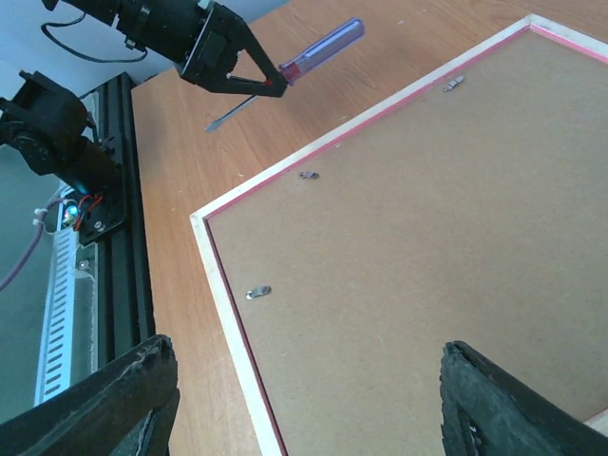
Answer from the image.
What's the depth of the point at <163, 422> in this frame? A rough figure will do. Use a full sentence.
Along the camera's viewing axis, the point at <163, 422> is 9 cm out.
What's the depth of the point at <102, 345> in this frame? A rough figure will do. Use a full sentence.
Along the camera's viewing axis, the point at <102, 345> is 37 cm out.
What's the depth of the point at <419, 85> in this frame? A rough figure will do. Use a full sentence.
Along the camera's viewing axis, the point at <419, 85> is 41 cm out.
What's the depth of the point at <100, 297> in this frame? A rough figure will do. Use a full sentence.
Along the camera's viewing axis, the point at <100, 297> is 40 cm out.
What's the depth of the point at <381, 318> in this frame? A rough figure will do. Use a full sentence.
Along the camera's viewing axis, the point at <381, 318> is 28 cm out.
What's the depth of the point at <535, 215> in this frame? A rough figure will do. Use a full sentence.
Along the camera's viewing axis, the point at <535, 215> is 29 cm out.
